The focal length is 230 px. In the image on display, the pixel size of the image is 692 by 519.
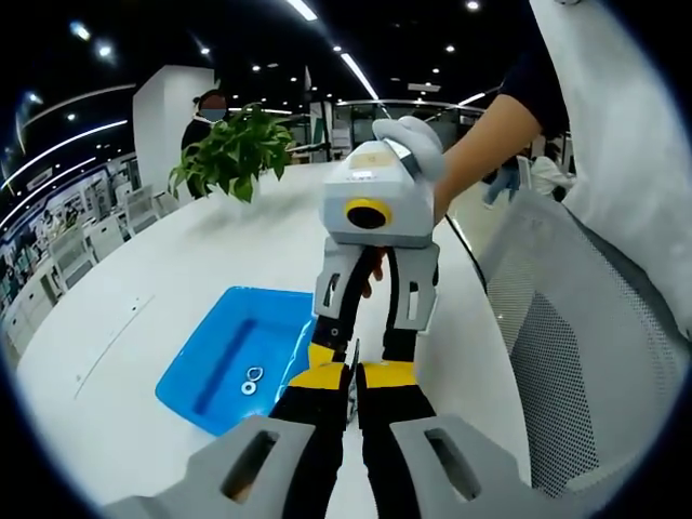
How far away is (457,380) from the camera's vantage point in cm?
18.4

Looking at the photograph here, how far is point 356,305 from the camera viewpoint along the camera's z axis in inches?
6.67

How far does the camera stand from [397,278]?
0.159 m

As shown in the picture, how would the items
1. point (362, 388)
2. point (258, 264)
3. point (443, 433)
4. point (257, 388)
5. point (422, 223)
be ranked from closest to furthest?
point (443, 433) < point (362, 388) < point (422, 223) < point (257, 388) < point (258, 264)

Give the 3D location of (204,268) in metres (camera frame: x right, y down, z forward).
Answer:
(-0.291, 0.017, 0.389)

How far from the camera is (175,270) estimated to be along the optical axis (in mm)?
386

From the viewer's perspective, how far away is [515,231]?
296mm

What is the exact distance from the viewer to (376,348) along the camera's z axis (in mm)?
231

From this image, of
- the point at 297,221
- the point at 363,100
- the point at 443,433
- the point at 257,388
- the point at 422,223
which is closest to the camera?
the point at 443,433

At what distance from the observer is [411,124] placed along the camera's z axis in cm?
12.0

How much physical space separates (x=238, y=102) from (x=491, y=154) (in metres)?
5.326

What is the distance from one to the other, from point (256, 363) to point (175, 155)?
3.304 m

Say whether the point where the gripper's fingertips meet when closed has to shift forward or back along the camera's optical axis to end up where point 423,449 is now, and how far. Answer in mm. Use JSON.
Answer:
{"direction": "back", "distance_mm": 74}

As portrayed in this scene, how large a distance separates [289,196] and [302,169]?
0.766 metres

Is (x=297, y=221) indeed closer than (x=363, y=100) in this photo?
Yes

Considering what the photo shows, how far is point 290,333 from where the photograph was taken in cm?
25.1

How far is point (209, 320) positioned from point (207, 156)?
49.8 centimetres

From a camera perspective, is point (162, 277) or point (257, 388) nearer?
point (257, 388)

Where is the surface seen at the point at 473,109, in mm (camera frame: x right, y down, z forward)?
(3056, -3765, 4187)

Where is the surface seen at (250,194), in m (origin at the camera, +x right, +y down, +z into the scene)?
(-0.266, -0.175, 0.546)

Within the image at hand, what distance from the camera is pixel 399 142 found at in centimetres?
12.5

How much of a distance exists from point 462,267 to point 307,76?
6.588ft

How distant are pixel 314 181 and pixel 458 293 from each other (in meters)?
0.912

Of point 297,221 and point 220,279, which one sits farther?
point 297,221

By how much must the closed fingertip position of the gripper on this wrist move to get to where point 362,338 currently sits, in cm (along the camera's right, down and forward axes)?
(1.0, 2.9, 12.9)

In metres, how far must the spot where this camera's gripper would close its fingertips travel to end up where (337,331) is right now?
0.045

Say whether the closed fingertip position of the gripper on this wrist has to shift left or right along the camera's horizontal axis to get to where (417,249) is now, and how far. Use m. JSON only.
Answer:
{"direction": "right", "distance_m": 0.045}
